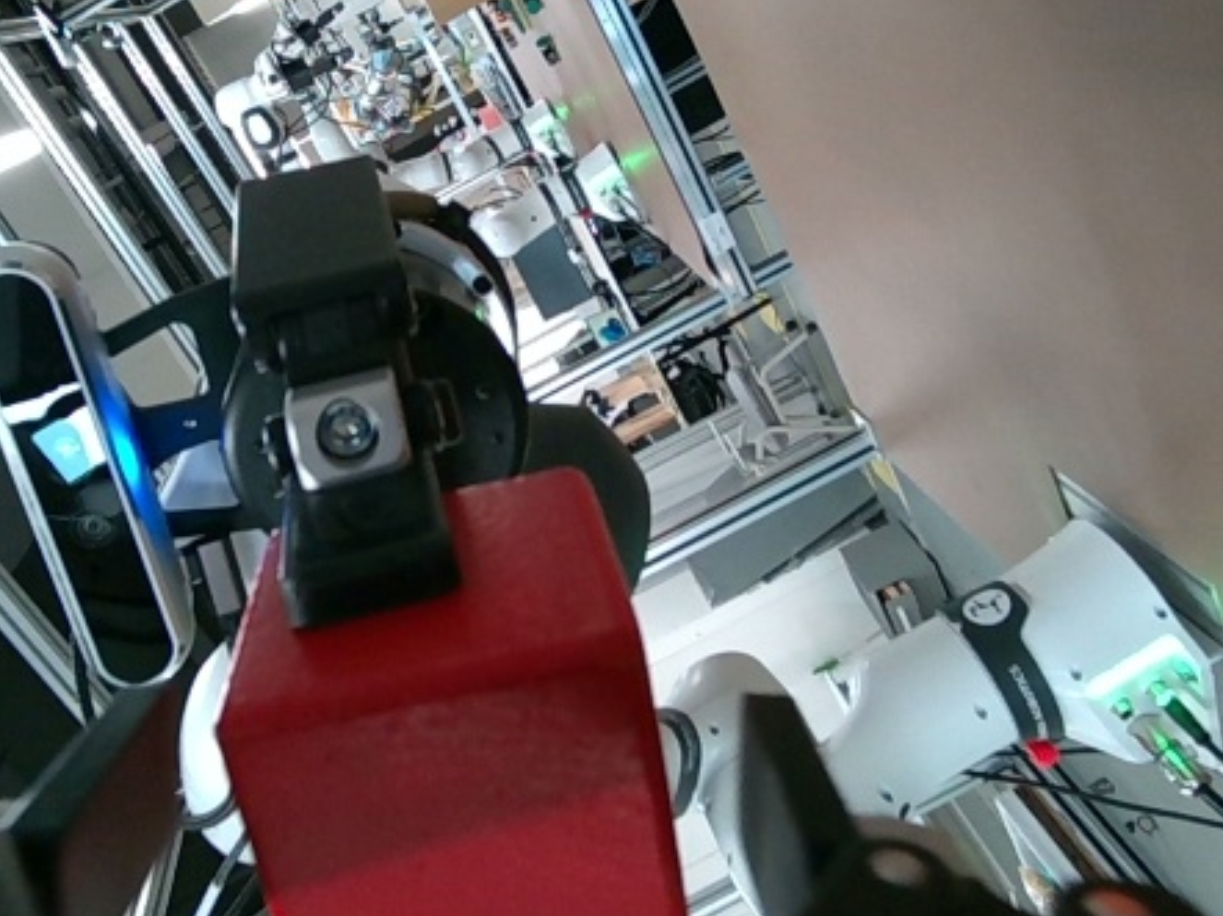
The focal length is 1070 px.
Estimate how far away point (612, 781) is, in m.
0.134
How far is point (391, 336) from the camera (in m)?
0.172
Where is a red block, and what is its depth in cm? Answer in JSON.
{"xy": [446, 765], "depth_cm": 13.3}
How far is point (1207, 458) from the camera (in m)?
0.658
